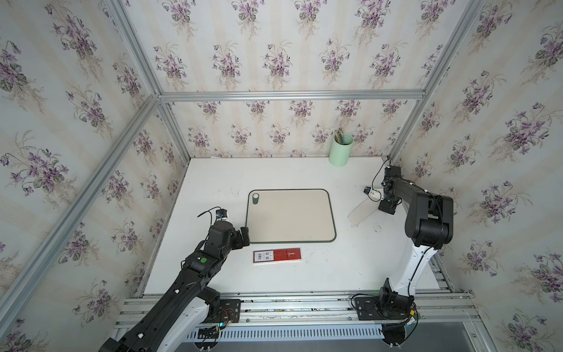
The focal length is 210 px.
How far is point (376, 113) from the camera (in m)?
1.078
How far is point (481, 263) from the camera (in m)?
0.746
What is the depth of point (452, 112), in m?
0.864
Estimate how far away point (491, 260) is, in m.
0.716
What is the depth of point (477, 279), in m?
0.758
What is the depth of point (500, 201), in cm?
69.0
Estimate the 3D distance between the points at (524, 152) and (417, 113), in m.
0.471
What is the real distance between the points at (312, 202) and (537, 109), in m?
0.777
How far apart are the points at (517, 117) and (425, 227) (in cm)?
46.9
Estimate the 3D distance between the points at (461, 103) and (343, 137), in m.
0.484
